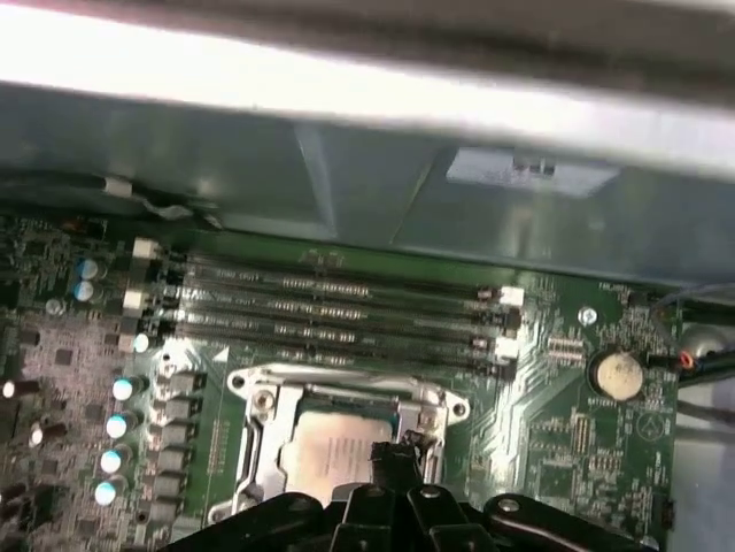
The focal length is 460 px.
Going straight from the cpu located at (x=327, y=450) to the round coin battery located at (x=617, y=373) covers 12.7 centimeters.
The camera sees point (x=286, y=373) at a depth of 19.3 centimeters.
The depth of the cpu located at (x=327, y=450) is 18.5 centimeters.
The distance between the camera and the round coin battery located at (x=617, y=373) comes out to 19.4 centimeters.
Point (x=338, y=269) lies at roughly 19.8 centimeters from the camera.
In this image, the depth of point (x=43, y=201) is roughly 16.6 centimeters.
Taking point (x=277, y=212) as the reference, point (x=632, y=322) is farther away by 2.9 centimeters.
